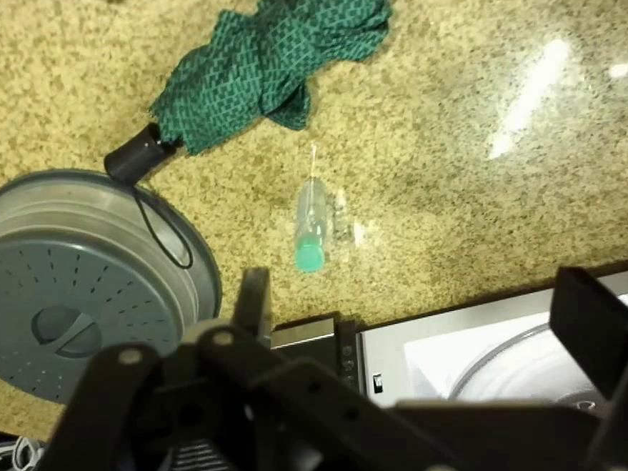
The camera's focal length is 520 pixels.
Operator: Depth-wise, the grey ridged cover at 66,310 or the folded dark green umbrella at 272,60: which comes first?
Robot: The folded dark green umbrella.
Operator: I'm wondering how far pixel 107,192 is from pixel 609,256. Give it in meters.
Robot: Best guess: 0.505 meters.
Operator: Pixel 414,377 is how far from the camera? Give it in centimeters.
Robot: Looks like 52.3 centimeters.
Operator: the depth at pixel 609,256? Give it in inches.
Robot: Somewhere near 21.3 inches.
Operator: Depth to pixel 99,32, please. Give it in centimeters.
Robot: Somewhere near 43.7 centimeters.
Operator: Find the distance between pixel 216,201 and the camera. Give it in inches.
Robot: 20.4 inches, roughly.
